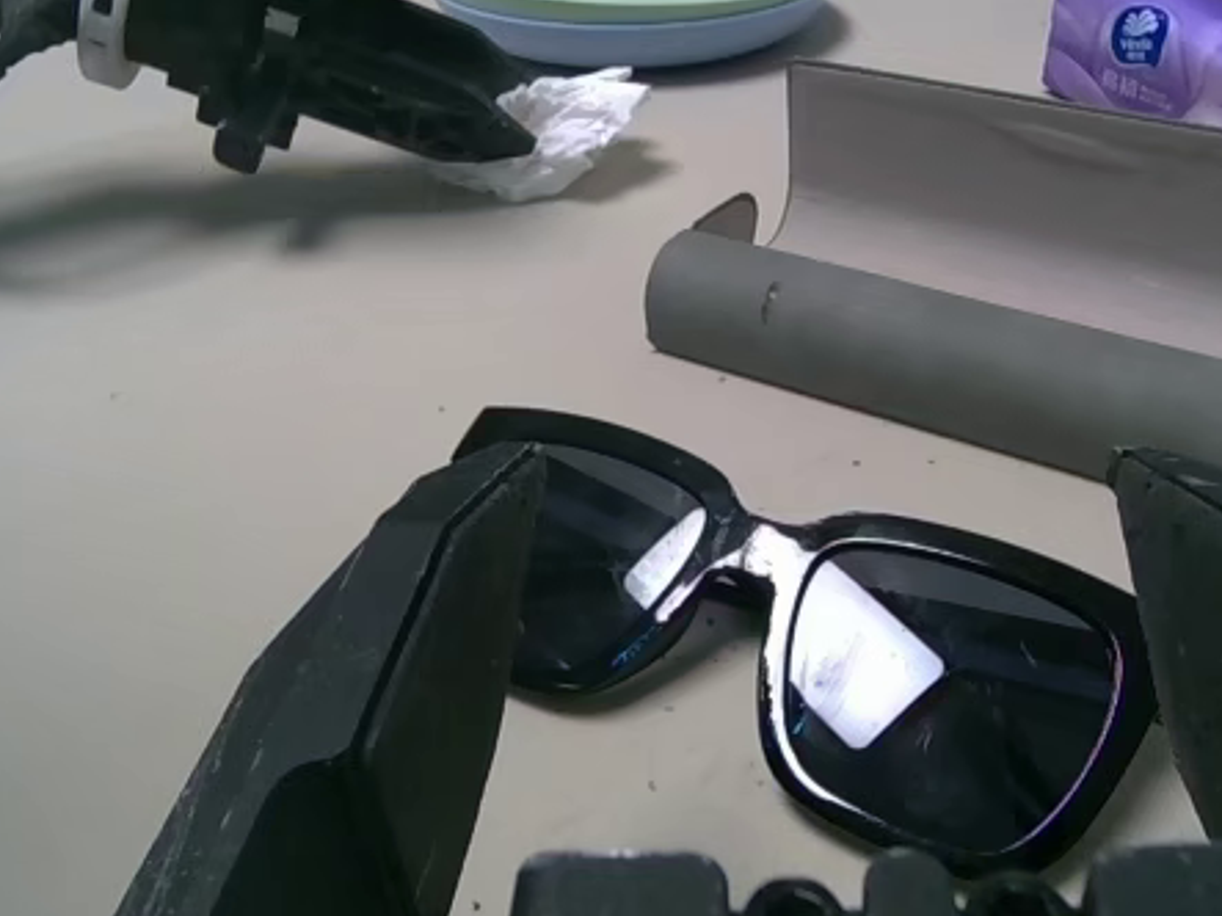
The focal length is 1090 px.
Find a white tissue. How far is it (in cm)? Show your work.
Pixel: (577, 117)
Endpoints: (504, 93), (581, 173)
Size in pixels = sqrt((581 - 504)^2 + (173 - 93)^2) = 111 px
Physical size ≈ 3.6 cm
Depth = focal length * physical size / size in pixels = 1090 * 3.6 / 111 = 35.4 cm
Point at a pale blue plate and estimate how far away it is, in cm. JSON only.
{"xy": [713, 37], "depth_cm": 44.2}
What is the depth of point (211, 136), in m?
0.396
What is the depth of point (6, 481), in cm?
23.0
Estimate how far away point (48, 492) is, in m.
0.227
